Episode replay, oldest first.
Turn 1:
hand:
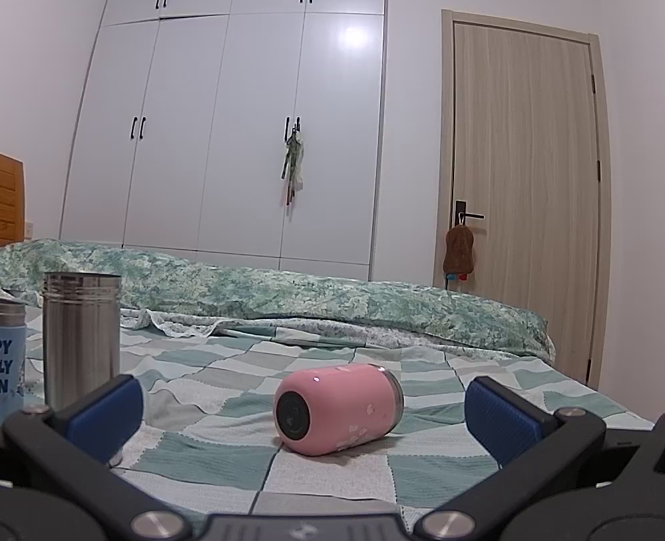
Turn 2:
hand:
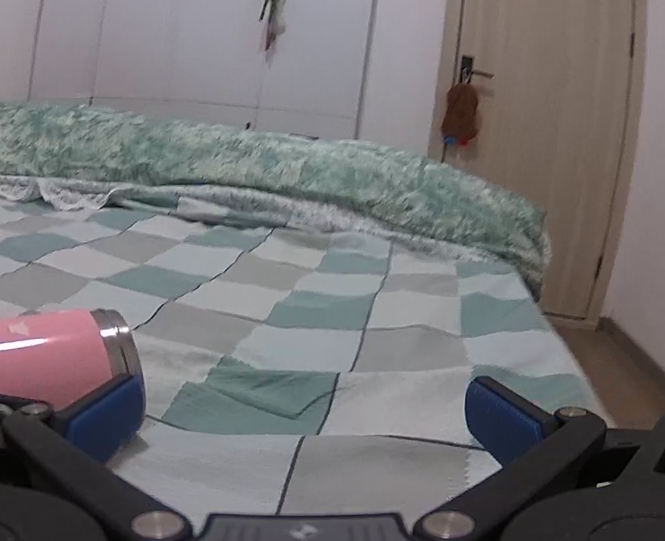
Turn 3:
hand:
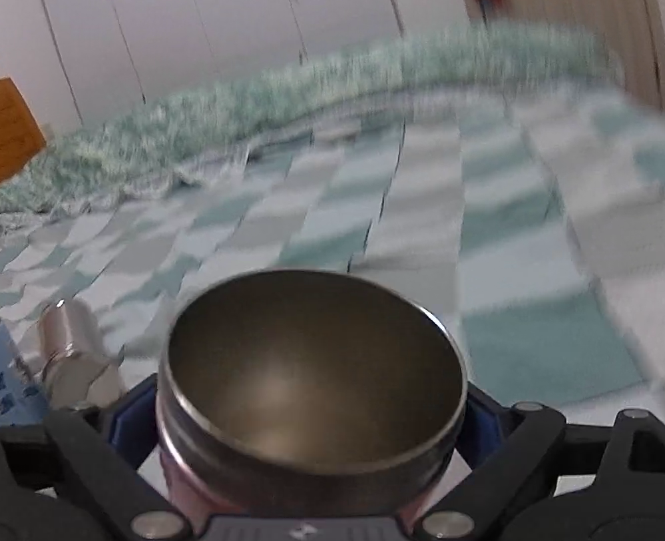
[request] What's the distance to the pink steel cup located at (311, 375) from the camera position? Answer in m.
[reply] ~0.15 meters
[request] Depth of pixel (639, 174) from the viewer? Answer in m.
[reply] ~0.41 meters
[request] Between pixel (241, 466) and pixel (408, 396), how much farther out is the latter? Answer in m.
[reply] ~0.04 meters
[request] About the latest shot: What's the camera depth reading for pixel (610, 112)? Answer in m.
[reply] ~0.62 meters
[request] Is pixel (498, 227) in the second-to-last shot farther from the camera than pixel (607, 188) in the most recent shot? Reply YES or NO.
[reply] YES
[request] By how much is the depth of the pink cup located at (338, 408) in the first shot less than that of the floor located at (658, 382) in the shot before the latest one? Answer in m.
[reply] 1.10 meters
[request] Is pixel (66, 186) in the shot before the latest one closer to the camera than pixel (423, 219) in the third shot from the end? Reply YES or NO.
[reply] YES
